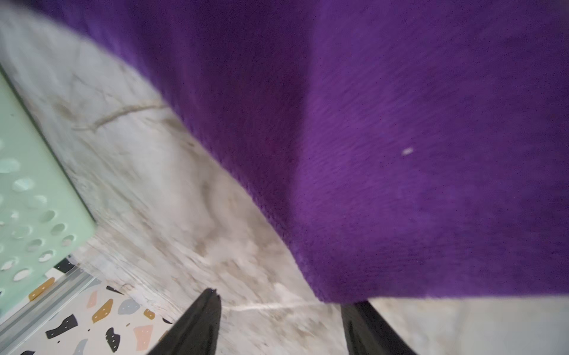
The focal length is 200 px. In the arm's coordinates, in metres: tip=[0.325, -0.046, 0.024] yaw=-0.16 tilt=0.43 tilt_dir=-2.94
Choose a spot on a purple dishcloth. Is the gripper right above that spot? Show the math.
Purple dishcloth: at (382, 115)
Spot straight below the gripper: (290, 273)
Error right in the image ~ 0.023 m
Error up in the image ~ 0.081 m
Image right, in the arm's axes = (cos(yaw), sin(yaw)) = (cos(-0.16), sin(-0.16)) = (0.987, -0.159)
Image up, in the arm's axes = (-sin(yaw), cos(yaw)) = (0.159, 0.987)
Move = error right * image right + error up * image up = 0.023 * (0.987, -0.159) + 0.081 * (0.159, 0.987) = (0.036, 0.076) m
New position = tip + move = (0.325, -0.046) + (0.036, 0.076) = (0.361, 0.030) m
Distance to move = sqrt(0.036**2 + 0.076**2) = 0.084 m
Lined up (within 0.02 m)? 0.084 >= 0.02, so no
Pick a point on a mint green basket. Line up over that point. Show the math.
Mint green basket: at (46, 221)
Spot straight below the gripper: (290, 273)
Error right in the image ~ -0.173 m
Error up in the image ~ -0.005 m, after correcting for the viewing angle (in raw pixels, the point is above the landing spot)
Image right, in the arm's axes = (cos(yaw), sin(yaw)) = (cos(-0.16), sin(-0.16)) = (0.987, -0.159)
Image up, in the arm's axes = (-sin(yaw), cos(yaw)) = (0.159, 0.987)
Move = error right * image right + error up * image up = -0.173 * (0.987, -0.159) + (-0.005) * (0.159, 0.987) = (-0.172, 0.023) m
New position = tip + move = (0.325, -0.046) + (-0.172, 0.023) = (0.153, -0.023) m
Distance to move = sqrt((-0.172)**2 + 0.023**2) = 0.174 m
Lined up before the move (within 0.02 m)? 0.174 >= 0.02, so no
